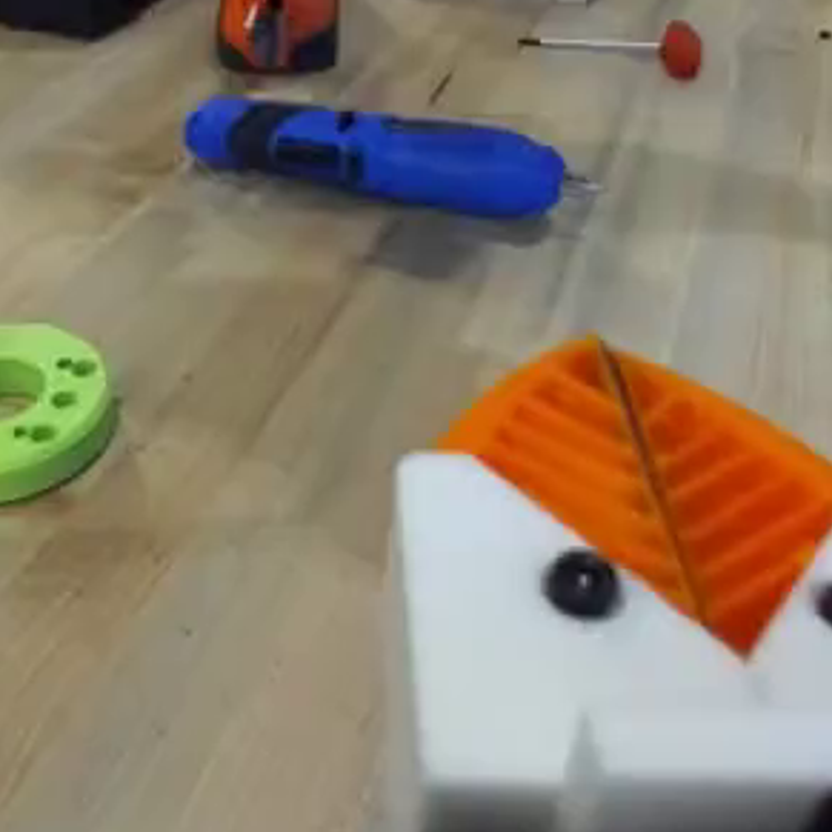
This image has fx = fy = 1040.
teleop here, will the blue screwdriver at (476, 170) fit between the pads at 2 centimetres open? Write 1 for yes and 0 for no. Answer: 0
In this picture, how far from the camera is the blue screwdriver at (476, 170)? Tell me briefly. Answer: The blue screwdriver at (476, 170) has a depth from the camera of 52.5 centimetres.
Tell me the actual length of the blue screwdriver at (476, 170). Tell me briefly. Answer: End to end, the blue screwdriver at (476, 170) spans about 22.4 centimetres.
